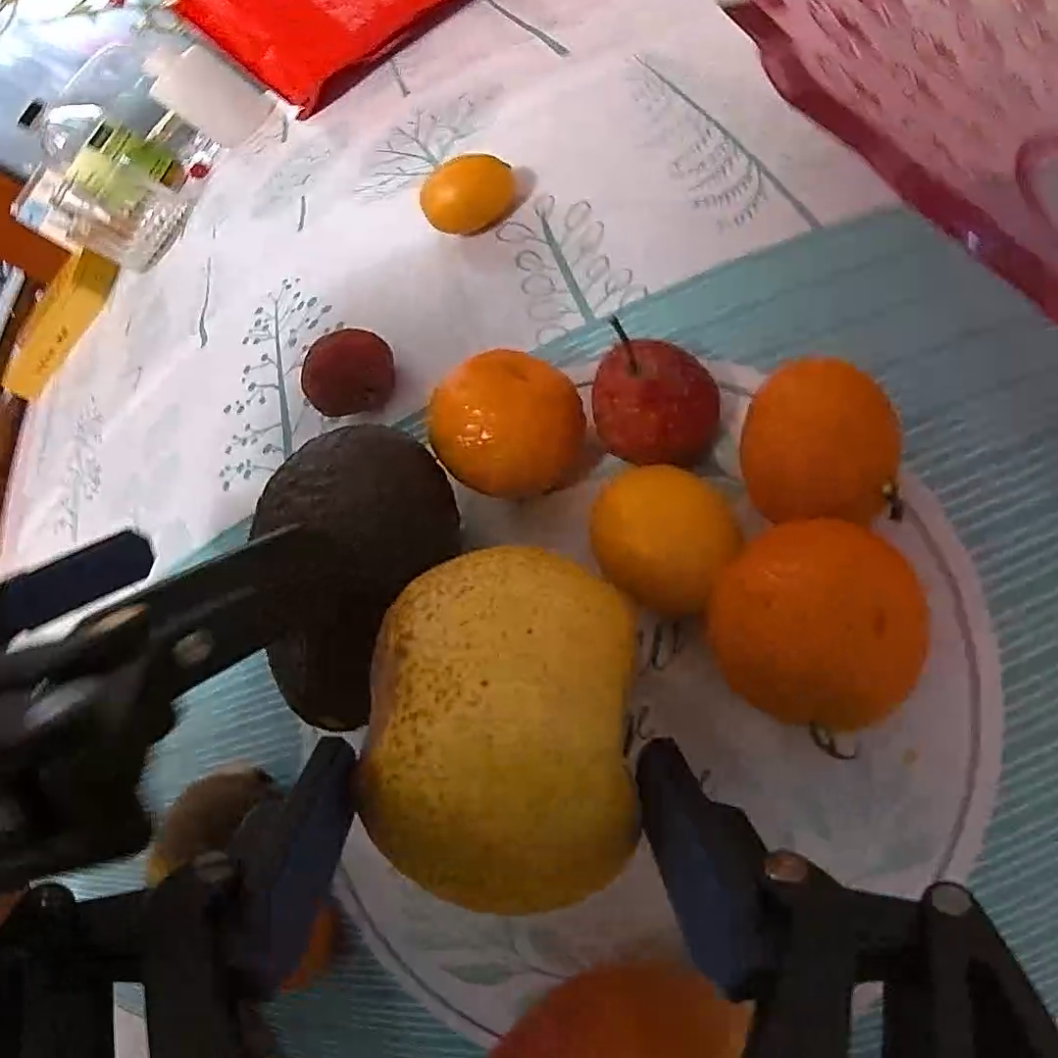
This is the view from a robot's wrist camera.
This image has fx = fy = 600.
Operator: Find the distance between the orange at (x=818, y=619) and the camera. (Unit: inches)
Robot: Depth: 3.6 inches.
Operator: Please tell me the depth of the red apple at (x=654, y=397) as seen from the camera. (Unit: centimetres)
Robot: Somewhere near 12.8 centimetres.
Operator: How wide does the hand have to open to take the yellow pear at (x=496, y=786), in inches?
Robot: About 1.9 inches.
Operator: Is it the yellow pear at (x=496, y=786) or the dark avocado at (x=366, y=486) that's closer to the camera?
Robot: The yellow pear, by the look of it.
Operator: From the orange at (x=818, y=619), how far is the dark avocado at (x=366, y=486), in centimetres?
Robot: I get 10.2 centimetres.
